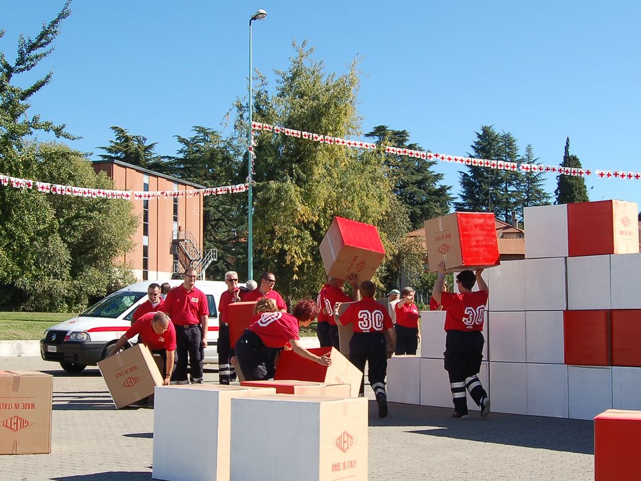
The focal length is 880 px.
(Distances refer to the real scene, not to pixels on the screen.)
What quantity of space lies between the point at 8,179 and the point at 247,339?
59.4ft

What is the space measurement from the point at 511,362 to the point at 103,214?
1574 inches

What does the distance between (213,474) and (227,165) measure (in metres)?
34.7

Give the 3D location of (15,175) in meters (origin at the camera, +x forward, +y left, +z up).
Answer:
(29.82, 10.33, 2.21)

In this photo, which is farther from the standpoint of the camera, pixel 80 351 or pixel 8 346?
pixel 8 346

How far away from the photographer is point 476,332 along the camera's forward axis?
11.5 metres

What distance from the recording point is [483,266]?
1216 centimetres

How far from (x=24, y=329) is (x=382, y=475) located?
72.6 feet

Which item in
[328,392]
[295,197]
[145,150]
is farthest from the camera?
[145,150]

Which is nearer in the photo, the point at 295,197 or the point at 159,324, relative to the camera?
the point at 159,324

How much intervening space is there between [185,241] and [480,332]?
1438 inches

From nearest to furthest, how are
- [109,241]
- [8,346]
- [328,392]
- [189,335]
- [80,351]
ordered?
1. [328,392]
2. [189,335]
3. [80,351]
4. [8,346]
5. [109,241]

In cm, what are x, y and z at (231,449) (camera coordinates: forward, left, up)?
(633, 63, -149)

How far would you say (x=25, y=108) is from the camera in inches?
1214

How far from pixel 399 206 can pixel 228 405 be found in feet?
151

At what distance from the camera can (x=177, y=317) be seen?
1301 cm

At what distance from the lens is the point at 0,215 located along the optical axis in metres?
30.6

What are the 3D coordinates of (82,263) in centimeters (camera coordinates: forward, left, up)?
(5079, 1368, -130)

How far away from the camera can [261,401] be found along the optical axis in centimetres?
617

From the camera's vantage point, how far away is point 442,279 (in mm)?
12220

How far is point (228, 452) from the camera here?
7.11m

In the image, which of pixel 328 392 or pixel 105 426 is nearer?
pixel 328 392

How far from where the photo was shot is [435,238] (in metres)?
12.5
